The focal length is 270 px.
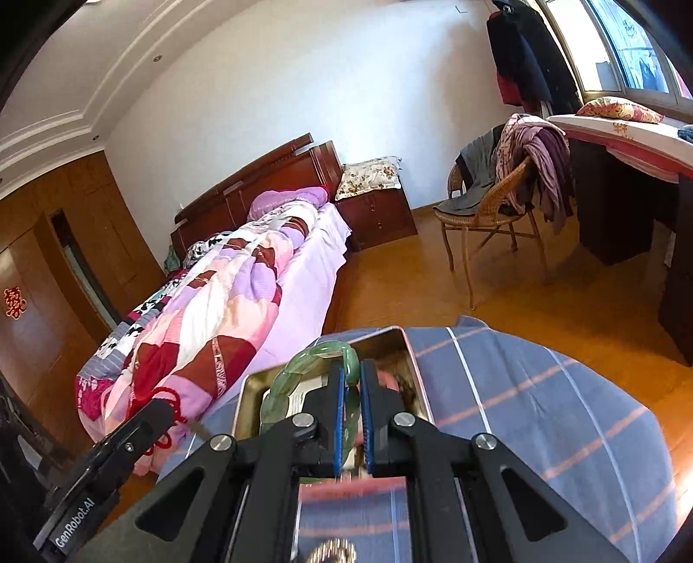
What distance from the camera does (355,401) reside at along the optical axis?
11.1 centimetres

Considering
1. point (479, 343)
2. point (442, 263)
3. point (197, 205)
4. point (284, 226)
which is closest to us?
point (479, 343)

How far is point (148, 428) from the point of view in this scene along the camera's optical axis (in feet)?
0.32

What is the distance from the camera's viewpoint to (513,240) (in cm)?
129.3

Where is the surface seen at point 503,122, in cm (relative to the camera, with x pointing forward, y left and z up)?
(160.9, -130.8, 149.3)

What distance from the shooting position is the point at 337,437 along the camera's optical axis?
7.3 cm

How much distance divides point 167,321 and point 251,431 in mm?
808

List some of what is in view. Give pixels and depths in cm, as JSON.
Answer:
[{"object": "worktop", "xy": [542, 411], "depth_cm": 16.8}]

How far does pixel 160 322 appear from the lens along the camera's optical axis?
841 millimetres

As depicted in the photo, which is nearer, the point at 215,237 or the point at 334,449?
the point at 334,449

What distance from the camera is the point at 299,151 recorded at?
1.97 meters

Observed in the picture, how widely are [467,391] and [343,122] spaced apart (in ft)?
7.35

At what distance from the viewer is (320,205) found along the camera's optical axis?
183.8 cm

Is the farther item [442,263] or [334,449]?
[442,263]

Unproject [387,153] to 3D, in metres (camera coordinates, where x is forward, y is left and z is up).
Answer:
(1.955, -0.317, 1.193)

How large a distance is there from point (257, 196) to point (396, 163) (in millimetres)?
1165

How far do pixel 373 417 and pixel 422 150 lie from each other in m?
2.29

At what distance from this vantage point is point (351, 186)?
6.051ft
